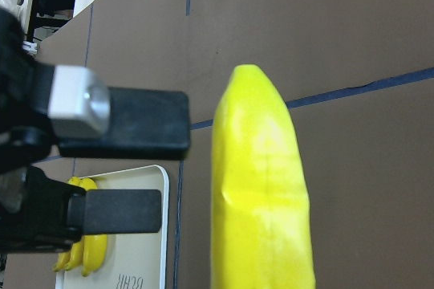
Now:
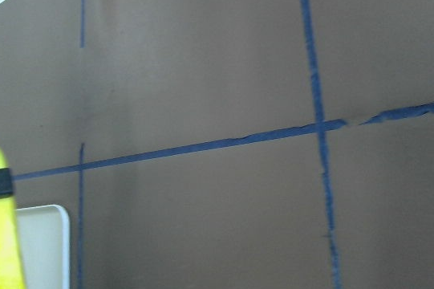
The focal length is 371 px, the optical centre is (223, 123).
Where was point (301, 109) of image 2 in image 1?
out of view
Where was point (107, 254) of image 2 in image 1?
[206, 214]
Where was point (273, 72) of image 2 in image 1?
[404, 11]
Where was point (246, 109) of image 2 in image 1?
[369, 55]
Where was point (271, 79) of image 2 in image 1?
[401, 19]
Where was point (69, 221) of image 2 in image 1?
[168, 182]
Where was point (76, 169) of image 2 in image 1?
hidden
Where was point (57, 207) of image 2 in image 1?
[158, 167]
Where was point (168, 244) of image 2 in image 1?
hidden
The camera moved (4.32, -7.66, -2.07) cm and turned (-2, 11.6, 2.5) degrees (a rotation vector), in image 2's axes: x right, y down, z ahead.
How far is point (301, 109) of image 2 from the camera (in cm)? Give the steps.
Match in image 1: out of view, so can't triangulate
Depth by eye: about 40.5 cm
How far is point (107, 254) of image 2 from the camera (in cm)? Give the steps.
Match in image 1: (206, 214)
Lens distortion: small
Corrected for the turn = (206, 214) rotated by (2, -11.6, -2.5) degrees = (133, 205)
Parallax in y = 205 - 254 = -49 px
Pixels from centre = 205 - 123 = 82 px
Depth = (focal length * move down - pixels from centre * move ahead) / parallax = (371 * (-7.66) - 82 * (-2.07)) / (-49) = (-2841.86 - (-169.74)) / (-49) = -2672.12 / (-49) = 54.5 cm
